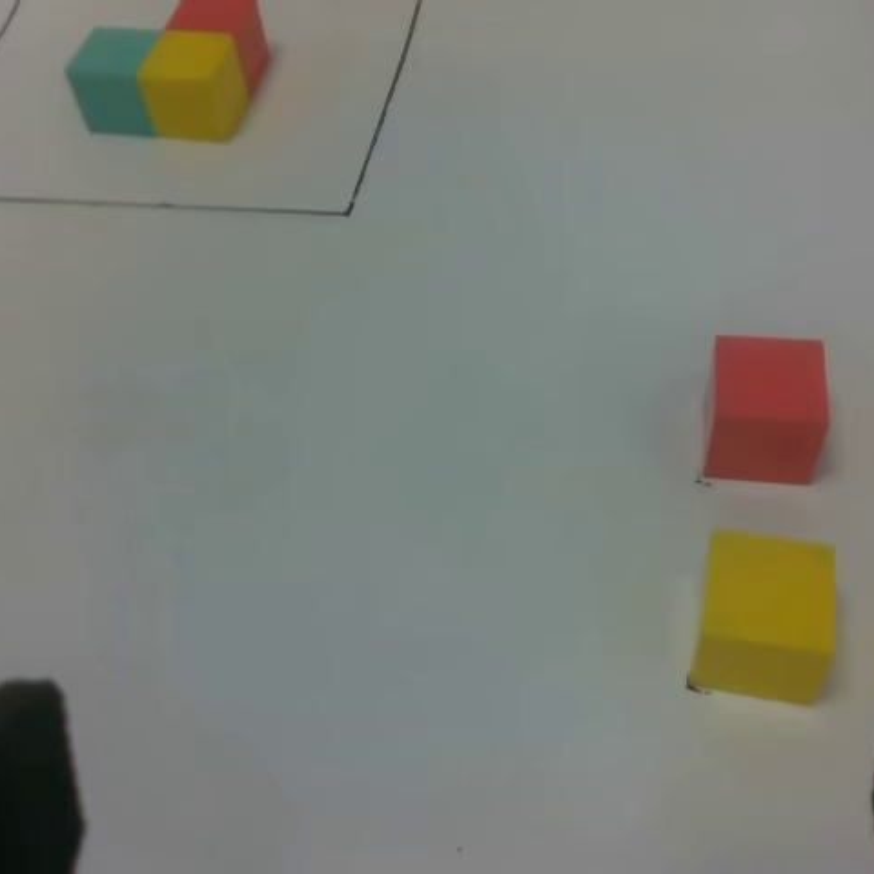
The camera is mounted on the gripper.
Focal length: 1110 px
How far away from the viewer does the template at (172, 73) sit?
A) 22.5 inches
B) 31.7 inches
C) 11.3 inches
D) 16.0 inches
A)
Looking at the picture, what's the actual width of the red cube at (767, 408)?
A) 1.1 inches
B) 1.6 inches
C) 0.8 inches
B)
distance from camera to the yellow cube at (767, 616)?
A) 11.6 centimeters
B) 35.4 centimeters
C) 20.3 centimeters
B)
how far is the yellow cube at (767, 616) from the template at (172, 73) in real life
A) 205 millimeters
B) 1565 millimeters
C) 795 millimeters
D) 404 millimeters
D)
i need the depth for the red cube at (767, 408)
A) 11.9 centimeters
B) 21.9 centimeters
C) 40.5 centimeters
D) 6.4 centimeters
C)
